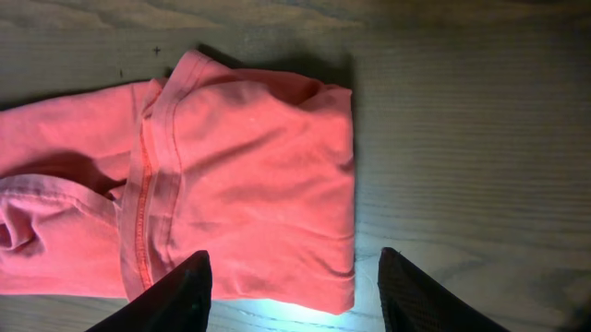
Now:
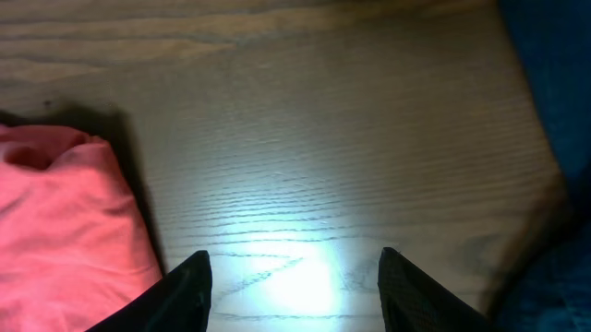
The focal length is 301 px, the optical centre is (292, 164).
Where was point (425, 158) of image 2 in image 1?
[533, 176]
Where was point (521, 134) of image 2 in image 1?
out of view
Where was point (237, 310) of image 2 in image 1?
hidden
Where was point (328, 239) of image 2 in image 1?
[408, 240]
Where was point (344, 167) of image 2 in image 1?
[446, 170]
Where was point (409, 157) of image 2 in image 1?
[517, 172]
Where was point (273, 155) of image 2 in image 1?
[376, 144]
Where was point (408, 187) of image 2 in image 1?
[507, 203]
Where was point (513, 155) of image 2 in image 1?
out of view
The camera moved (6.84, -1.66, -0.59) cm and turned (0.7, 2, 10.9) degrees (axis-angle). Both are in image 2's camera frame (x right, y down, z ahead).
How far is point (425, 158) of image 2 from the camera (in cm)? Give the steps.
Same point in image 1: (533, 176)
Lens distortion: small
Corrected for the turn = (533, 176) rotated by (-0.7, -2, -10.9) degrees = (515, 136)
Shift in x = 515 - 425 = 90 px
Pixels from centre = 515 - 292 = 223 px
Depth = (focal length * move right - pixels from centre * move ahead) / shift = (301 * 6.84 - 223 * (-0.59)) / 90 = (2058.84 - (-131.57)) / 90 = 2190.41 / 90 = 24.3 cm
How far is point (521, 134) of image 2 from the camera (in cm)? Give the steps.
Same point in image 1: out of view, so can't triangulate
Depth by eye ~ 22.9 cm
